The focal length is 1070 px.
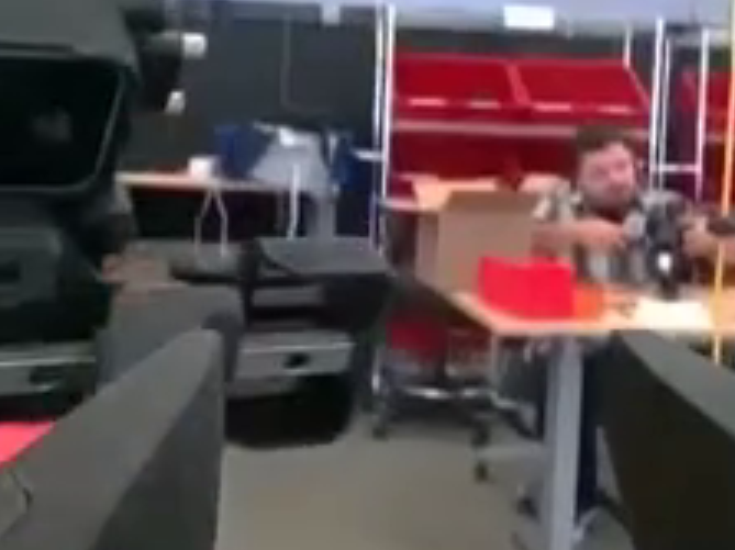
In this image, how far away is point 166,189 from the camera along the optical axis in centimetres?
388.2

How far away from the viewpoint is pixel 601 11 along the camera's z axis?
4.65 meters

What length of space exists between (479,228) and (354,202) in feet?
4.67

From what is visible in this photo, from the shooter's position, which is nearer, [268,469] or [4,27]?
[4,27]

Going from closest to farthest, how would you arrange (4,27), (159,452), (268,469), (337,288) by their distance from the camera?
1. (159,452)
2. (4,27)
3. (337,288)
4. (268,469)

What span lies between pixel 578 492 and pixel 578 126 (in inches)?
72.47

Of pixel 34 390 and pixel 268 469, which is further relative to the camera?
pixel 268 469

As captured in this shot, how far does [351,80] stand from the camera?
14.316ft

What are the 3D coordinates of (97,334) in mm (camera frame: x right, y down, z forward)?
(-60, 13, 233)

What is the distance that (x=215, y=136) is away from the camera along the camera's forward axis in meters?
4.22

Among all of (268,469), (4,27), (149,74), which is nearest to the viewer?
(4,27)

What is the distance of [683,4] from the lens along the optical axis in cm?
469.9

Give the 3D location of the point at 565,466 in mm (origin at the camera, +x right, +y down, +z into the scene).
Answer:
(512, 494, 2865)

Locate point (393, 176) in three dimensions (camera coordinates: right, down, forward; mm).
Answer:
(98, -397, 4230)

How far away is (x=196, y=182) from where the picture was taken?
3952 millimetres

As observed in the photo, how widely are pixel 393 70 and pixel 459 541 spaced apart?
2009mm

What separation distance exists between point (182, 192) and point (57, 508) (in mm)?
3918

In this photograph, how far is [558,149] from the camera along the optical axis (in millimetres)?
4370

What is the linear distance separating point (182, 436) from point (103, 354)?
15.1cm

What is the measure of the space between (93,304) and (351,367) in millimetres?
68

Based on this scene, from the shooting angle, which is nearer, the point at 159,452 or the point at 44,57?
the point at 159,452

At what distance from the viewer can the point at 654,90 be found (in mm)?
4520

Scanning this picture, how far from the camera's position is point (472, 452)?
4.01m
